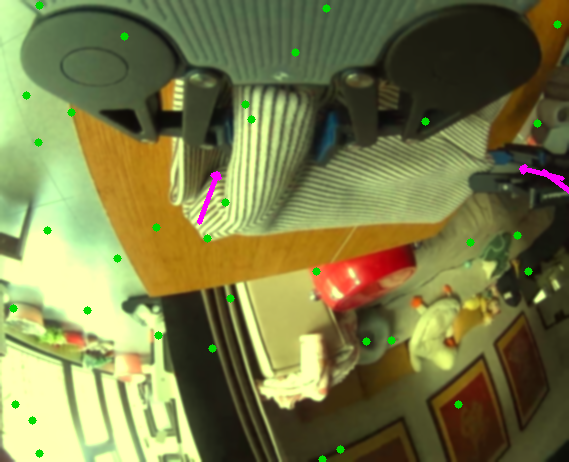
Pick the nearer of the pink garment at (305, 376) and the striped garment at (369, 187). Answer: the striped garment
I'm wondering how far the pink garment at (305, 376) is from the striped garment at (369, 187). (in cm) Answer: around 66.6 centimeters
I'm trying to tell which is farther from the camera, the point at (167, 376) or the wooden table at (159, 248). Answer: the point at (167, 376)
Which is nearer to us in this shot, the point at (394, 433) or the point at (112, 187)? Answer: the point at (112, 187)
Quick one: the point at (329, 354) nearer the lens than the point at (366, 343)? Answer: yes
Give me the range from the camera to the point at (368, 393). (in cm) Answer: around 129.0 centimeters
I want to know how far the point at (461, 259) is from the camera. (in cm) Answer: around 143.1 centimeters
